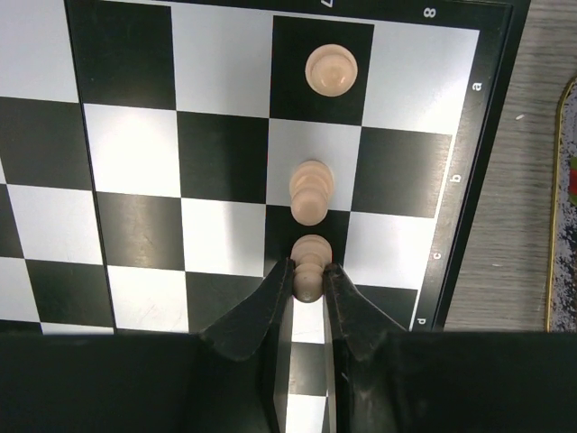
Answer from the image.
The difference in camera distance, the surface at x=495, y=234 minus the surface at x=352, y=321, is 76 mm.
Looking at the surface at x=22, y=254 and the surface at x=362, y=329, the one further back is the surface at x=22, y=254.
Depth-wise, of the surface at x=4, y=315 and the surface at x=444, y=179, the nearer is the surface at x=444, y=179.
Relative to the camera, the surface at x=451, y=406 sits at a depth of 29 mm.
